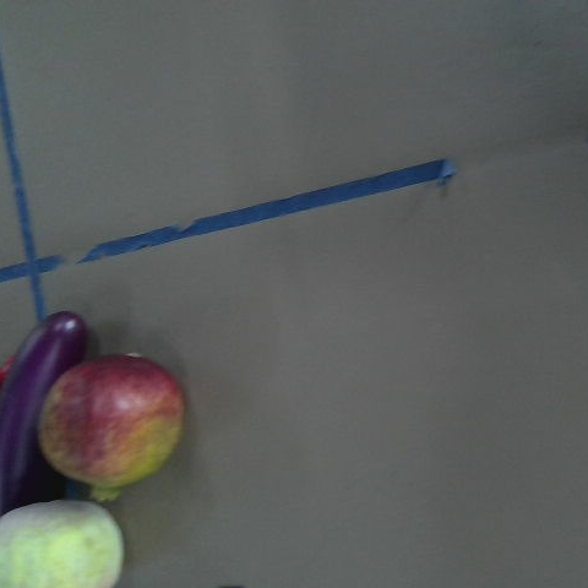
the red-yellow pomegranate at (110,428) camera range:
31cm
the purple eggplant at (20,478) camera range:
37cm
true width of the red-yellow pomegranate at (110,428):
8cm
